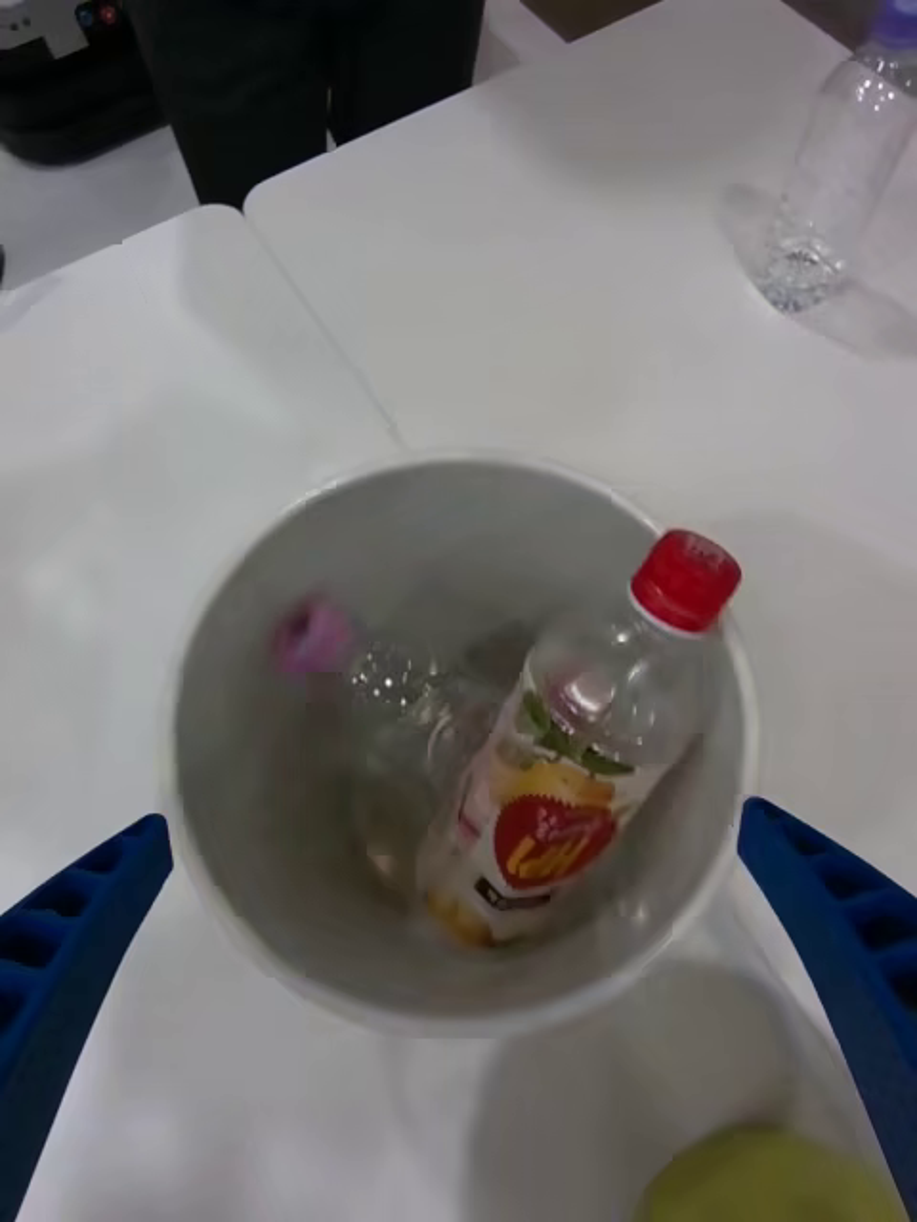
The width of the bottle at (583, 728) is 6.2 cm.
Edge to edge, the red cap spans 2.9 cm.
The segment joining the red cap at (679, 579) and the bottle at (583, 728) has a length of 6.5 cm.
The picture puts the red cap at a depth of 24.7 cm.
